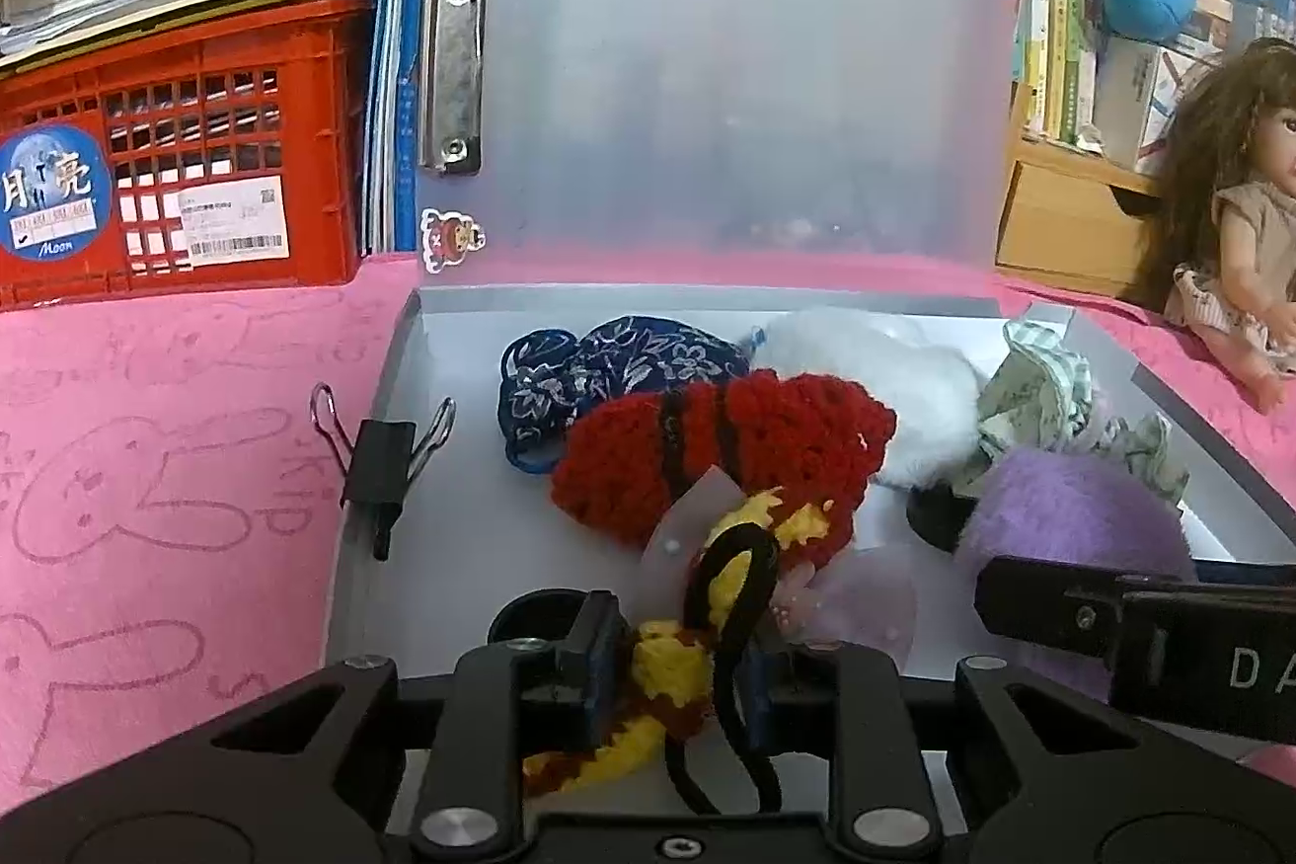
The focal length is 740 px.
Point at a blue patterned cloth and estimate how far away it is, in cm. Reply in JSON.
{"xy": [615, 365], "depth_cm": 22.8}
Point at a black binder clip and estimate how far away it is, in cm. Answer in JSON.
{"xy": [375, 456], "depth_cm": 17.4}
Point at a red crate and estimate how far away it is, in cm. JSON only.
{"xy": [130, 149], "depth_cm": 27.4}
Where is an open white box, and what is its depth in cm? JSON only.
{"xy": [358, 527], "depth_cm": 16.1}
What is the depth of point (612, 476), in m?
0.183
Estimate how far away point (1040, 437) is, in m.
0.218
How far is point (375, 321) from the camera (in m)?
0.306
